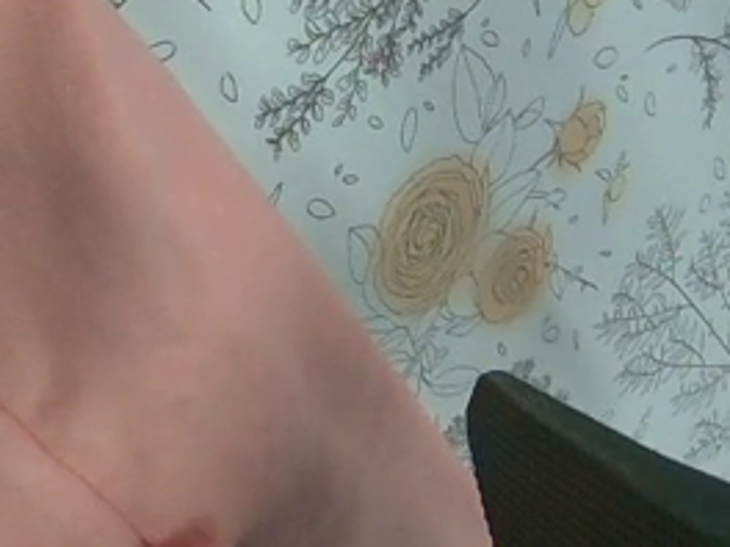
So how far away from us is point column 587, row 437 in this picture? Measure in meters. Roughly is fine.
0.12 m

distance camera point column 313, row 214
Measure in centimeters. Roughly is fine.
23 cm

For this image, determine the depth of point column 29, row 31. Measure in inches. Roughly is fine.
5 in

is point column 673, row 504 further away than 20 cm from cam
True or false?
false

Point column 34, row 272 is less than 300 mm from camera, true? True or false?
true

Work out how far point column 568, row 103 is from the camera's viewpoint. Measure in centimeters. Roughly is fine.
28 cm

